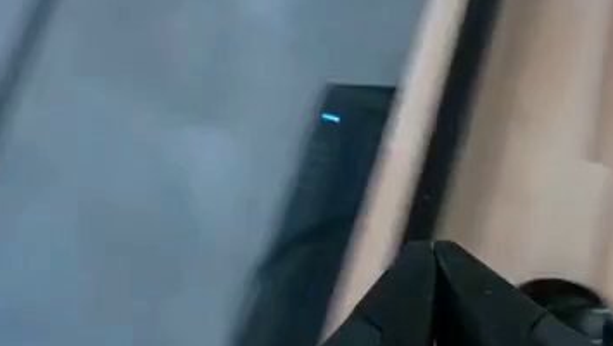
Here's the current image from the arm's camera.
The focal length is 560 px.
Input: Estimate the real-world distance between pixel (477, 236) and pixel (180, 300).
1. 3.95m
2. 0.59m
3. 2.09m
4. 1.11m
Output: 4
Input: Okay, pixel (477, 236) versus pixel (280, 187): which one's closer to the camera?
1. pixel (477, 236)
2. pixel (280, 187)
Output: 1
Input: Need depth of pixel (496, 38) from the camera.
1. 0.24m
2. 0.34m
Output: 2
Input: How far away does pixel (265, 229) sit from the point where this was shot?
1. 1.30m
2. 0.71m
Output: 1
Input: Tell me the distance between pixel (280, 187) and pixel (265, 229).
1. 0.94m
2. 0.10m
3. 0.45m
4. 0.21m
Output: 2
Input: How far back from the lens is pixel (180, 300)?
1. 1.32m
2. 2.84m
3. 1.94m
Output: 1
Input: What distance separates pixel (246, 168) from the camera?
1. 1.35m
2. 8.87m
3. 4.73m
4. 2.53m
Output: 1
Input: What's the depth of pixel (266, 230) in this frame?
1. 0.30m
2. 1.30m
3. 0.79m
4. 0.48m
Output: 2
